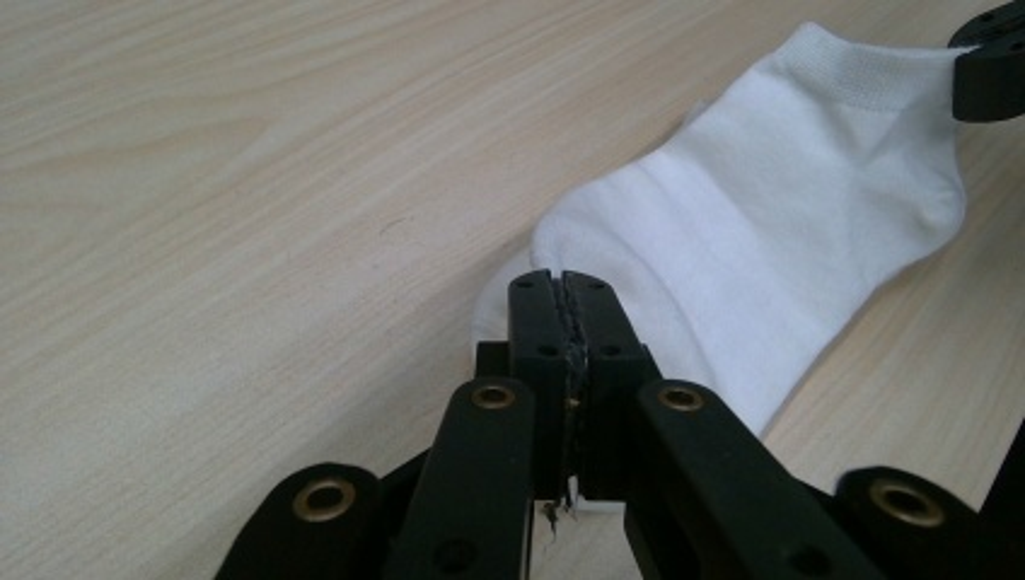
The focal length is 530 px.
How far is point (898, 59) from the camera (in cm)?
15.4
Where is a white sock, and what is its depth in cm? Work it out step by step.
Location: (745, 233)
Opposite edges: (664, 145), (844, 321)
Size in pixels = √((844 - 664)² + (321 - 145)²) = 252 px
True size ≈ 8.3 cm
Depth = focal length × true size / size in pixels = 530 × 8.3 / 252 = 17.5 cm
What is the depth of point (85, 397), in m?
0.129
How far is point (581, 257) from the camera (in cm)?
13.4
